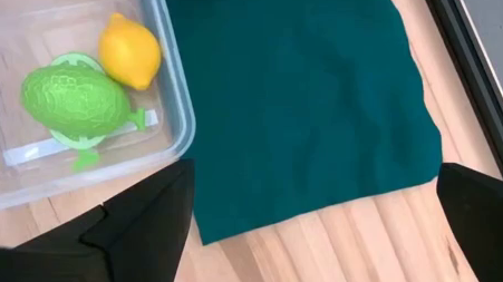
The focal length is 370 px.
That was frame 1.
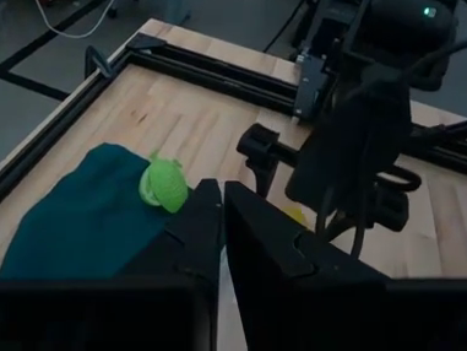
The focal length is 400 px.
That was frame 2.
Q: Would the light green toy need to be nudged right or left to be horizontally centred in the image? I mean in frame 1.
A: Right.
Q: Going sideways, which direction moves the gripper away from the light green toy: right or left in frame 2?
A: Right.
